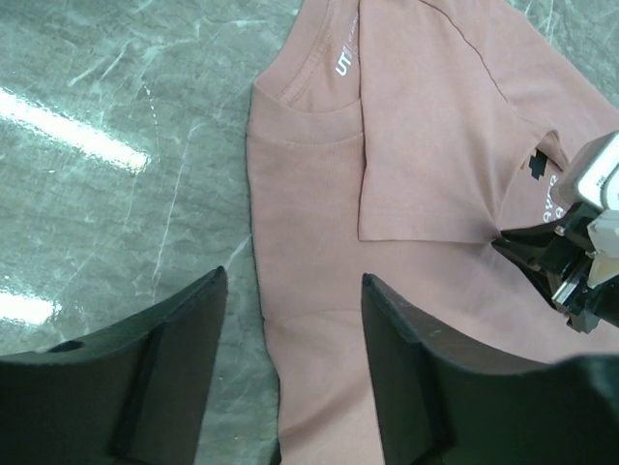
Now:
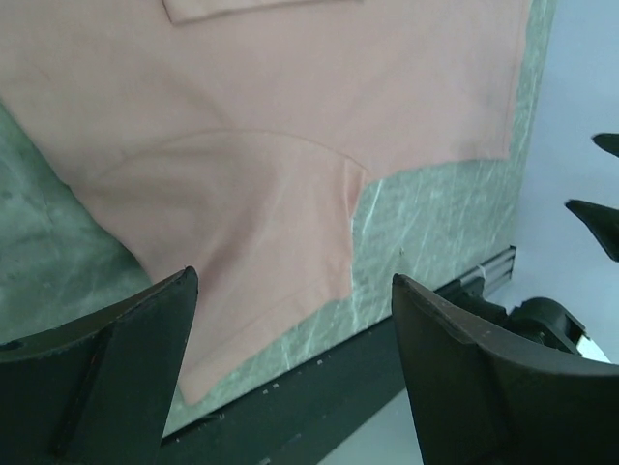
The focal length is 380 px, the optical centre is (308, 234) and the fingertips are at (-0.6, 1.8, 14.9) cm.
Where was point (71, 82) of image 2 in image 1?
[293, 261]
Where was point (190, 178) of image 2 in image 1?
[334, 339]
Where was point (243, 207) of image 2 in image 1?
[362, 374]
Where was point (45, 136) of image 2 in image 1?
[267, 287]
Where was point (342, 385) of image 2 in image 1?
out of view
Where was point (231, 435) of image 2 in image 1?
out of view
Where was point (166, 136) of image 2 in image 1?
[331, 306]
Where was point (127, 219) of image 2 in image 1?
[286, 353]
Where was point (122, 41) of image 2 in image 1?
[328, 244]
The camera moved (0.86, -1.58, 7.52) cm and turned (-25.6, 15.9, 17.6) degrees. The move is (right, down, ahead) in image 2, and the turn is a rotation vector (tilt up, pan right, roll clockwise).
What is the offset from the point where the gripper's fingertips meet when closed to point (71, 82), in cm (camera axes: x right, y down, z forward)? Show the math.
Same point in image 1: (293, 261)
Lens distortion: small
Without the rotation = (293, 261) rotated by (25.6, -15.9, -17.6) degrees = (160, 104)
Parallax in x = 160 − 71 = 89 px
Pixels from centre = 160 − 308 = -148 px
Depth = (focal length × move right − pixels from centre × move ahead) / parallax = (380 × 0.86 − (-148) × 7.52) / 89 = (326.8 − (-1112.96)) / 89 = 1439.76 / 89 = 16.2 cm
Right of the camera ≈ -10.3 cm
Down from the camera ≈ -6.6 cm
From the fingertips = (right, down, depth) − fingertips = (-10.3, -6.6, 16.2) − (-0.6, 1.8, 14.9) = (-9.7, -8.4, 1.3) cm
If I closed now, would that point be between the fingertips? no
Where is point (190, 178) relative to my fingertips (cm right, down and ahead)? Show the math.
Same point in image 1: (334, 339)
Lens distortion: small
Without the rotation = (334, 339) rotated by (25.6, -15.9, -17.6) degrees = (232, 172)
Parallax in x = 232 − 190 = 42 px
Pixels from centre = 232 − 308 = -76 px
Depth = (focal length × move right − pixels from centre × move ahead) / parallax = (380 × 0.86 − (-76) × 7.52) / 42 = (326.8 − (-571.52)) / 42 = 898.32 / 42 = 21.4 cm
Right of the camera = (x − centre x) × depth / focal length = (190 − 308) × 21.4 / 380 = -6.6 cm
Down from the camera = (y − centre y) × depth / focal length = (178 − 234) × 21.4 / 380 = -3.2 cm
From the fingertips = (right, down, depth) − fingertips = (-6.6, -3.2, 21.4) − (-0.6, 1.8, 14.9) = (-6.0, -5.0, 6.5) cm
If I closed now, would that point be between the fingertips? no
